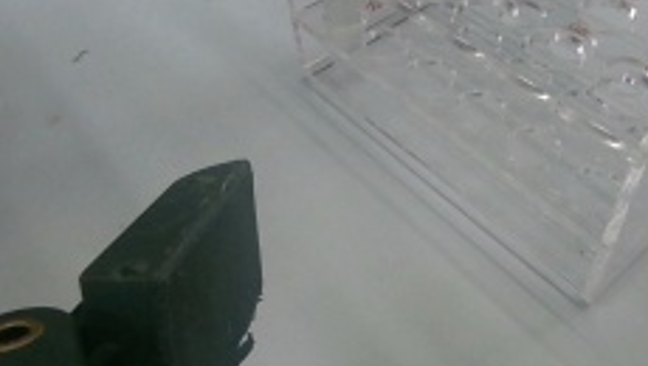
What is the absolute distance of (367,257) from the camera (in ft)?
0.680

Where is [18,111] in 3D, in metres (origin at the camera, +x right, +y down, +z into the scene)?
(-0.125, -0.030, 0.277)

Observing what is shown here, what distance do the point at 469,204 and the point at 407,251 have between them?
0.098ft

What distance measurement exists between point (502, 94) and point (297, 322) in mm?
94

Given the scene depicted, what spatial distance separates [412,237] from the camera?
0.210m

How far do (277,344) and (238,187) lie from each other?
10.9 cm

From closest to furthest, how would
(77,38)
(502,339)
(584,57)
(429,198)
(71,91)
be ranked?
(584,57)
(502,339)
(429,198)
(71,91)
(77,38)

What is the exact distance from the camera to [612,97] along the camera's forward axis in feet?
0.476

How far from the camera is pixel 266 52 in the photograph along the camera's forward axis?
285 millimetres

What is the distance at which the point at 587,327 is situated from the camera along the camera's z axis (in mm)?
179

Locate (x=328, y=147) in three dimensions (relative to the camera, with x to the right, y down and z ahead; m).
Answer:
(0.003, -0.014, 0.242)

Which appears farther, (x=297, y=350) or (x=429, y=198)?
(x=429, y=198)

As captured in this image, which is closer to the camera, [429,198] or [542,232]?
[542,232]

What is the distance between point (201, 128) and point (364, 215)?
8.2 centimetres

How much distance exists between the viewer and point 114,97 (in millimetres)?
276

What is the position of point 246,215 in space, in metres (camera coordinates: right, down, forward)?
(-0.011, 0.005, 0.096)

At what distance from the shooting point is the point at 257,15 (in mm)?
303

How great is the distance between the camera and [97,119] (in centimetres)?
26.9

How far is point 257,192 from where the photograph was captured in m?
0.232

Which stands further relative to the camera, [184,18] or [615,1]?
[184,18]

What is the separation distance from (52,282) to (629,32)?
198 mm

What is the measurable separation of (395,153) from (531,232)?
0.202 feet

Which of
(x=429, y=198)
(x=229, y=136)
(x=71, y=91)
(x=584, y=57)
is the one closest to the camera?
(x=584, y=57)
